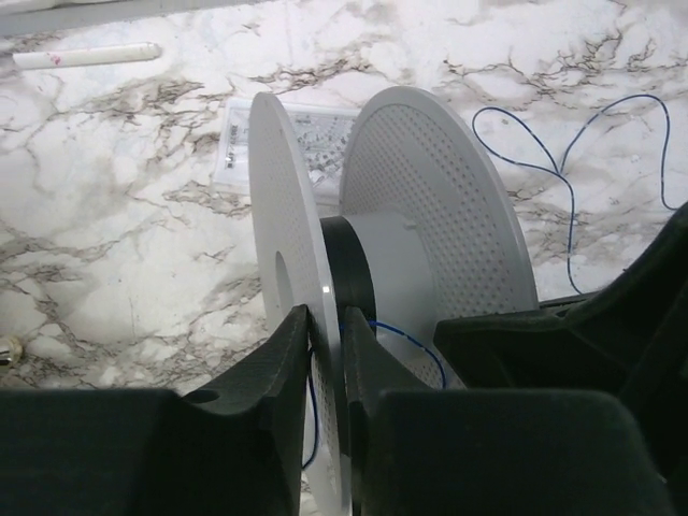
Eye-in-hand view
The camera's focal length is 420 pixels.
the spool located at 430,194 / pixel 321,160 distance (cm) = 17.6
the spool located at 430,194 depth estimate (cm) = 18.2
pixel 298,289 camera distance (cm) = 15.6
